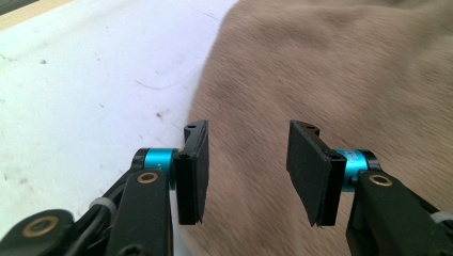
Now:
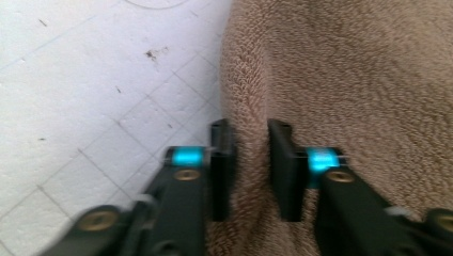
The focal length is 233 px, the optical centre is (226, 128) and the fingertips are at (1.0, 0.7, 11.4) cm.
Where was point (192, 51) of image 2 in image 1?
[184, 110]
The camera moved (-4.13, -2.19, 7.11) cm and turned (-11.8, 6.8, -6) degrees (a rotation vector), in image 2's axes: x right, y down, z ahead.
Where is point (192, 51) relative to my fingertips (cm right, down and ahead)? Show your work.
Same point in image 1: (184, 110)
Lens distortion: small
Corrected for the turn = (184, 110) rotated by (11.8, -6.8, 6) degrees = (157, 53)
Disparity in x = 157 - 192 = -35 px
Pixels from centre = 157 - 226 = -69 px
Depth = (focal length * move right - pixels from centre * move ahead) / disparity = (233 * (-4.13) - (-69) * 7.11) / (-35) = (-962.29 - (-490.59)) / (-35) = -471.7 / (-35) = 13.5 cm
Right of the camera = (x - centre x) * depth / focal length = (192 - 226) * 13.5 / 233 = -2.0 cm
Down from the camera = (y - centre y) * depth / focal length = (51 - 128) * 13.5 / 233 = -4.5 cm
Offset = (right, down, depth) - fingertips = (-2.0, -4.5, 13.5) - (1.0, 0.7, 11.4) = (-3.0, -5.2, 2.1) cm
Between the fingers? no
